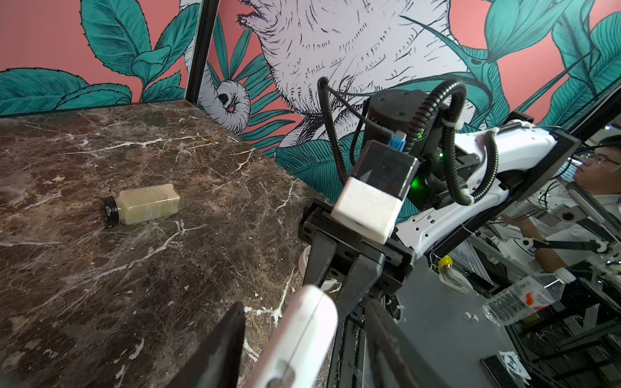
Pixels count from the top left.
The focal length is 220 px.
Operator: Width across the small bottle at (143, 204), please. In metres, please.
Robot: Somewhere near 0.052 metres.
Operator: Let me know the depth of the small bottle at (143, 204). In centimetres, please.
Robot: About 35.6 centimetres.
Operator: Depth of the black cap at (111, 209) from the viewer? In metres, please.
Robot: 0.328 metres, roughly.
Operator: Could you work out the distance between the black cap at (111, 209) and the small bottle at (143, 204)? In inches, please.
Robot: Close to 1.6 inches.
